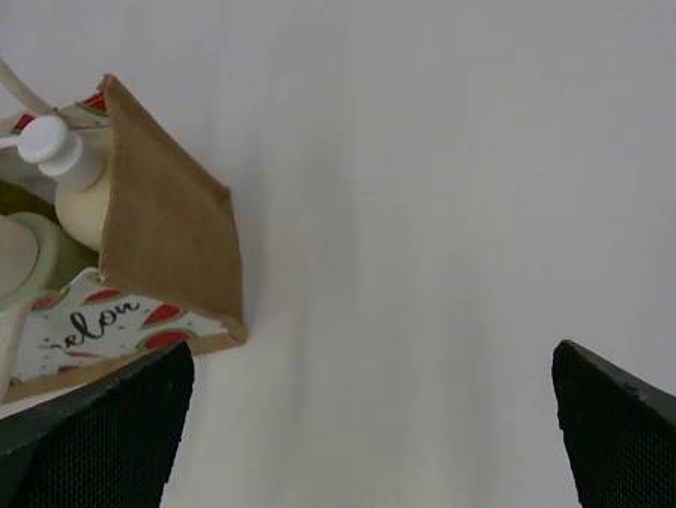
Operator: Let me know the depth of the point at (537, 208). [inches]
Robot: Approximately 16.5 inches
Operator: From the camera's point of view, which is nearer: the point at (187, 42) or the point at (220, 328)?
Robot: The point at (220, 328)
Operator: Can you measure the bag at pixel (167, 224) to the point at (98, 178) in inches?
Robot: Approximately 1.9 inches
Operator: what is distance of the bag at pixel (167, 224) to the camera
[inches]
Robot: Approximately 15.1 inches
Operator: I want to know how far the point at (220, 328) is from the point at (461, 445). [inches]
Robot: Approximately 7.3 inches
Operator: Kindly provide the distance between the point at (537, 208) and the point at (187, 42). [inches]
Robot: Approximately 14.9 inches
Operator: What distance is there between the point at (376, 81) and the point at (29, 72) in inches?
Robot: Approximately 15.0 inches
